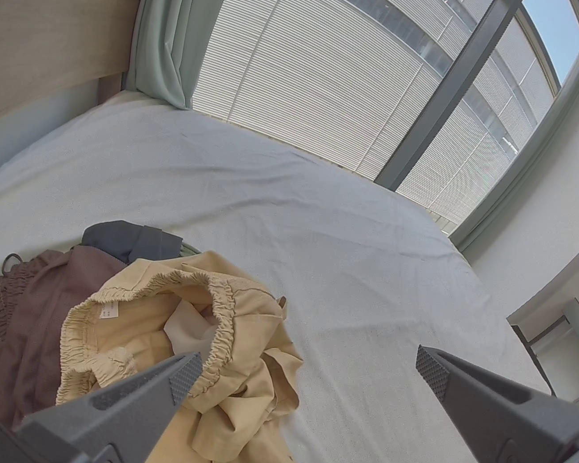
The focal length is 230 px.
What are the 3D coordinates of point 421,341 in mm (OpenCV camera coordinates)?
(315, 264, 467)

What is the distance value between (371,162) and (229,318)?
148.9 centimetres

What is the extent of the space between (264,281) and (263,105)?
1.000m

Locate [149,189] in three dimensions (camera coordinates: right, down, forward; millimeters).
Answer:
(-303, -93, 454)

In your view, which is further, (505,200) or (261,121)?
(505,200)

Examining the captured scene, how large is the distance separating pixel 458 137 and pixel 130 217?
5.910 ft

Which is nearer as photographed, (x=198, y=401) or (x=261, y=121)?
(x=198, y=401)

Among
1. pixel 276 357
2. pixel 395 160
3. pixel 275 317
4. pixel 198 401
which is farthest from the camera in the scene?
pixel 395 160

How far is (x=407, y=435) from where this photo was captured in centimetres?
28.0

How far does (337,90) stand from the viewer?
1.104 metres

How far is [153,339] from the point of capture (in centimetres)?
21.0

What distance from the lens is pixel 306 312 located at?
1.339ft

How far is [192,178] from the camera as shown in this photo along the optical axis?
0.554 m

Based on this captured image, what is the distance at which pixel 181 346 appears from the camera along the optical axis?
210mm

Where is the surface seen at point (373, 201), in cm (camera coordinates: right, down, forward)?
(40.2, -14.8, 106.5)

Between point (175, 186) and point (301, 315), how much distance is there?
1.294 feet

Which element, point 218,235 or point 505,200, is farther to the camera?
point 505,200

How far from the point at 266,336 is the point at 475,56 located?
5.686 feet

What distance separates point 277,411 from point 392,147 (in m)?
1.556

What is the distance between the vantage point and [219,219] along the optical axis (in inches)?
19.33

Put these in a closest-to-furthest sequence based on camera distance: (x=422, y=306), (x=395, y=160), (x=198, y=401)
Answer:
(x=198, y=401)
(x=422, y=306)
(x=395, y=160)

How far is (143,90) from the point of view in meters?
0.804

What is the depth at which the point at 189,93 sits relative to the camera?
0.914m
